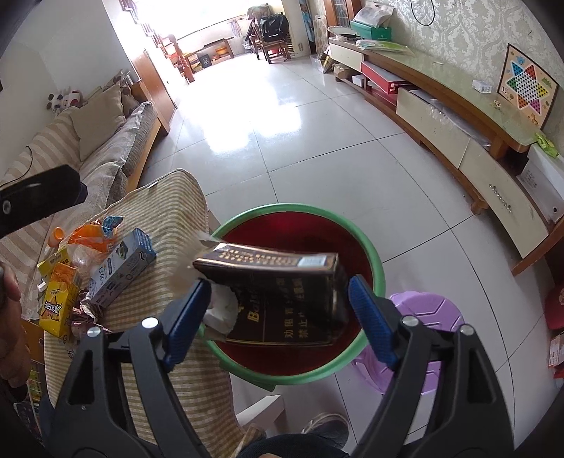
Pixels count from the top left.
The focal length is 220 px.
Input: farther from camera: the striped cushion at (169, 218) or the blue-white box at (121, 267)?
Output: The striped cushion sits farther back.
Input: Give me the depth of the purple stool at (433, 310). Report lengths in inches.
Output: About 13.5 in.
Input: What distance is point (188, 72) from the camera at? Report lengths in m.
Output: The depth is 2.688 m.
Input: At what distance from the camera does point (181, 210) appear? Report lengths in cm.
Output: I'd say 35.6 cm.
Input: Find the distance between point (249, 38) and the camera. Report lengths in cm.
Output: It's 240.2 cm away.
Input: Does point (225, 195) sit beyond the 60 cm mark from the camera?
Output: yes
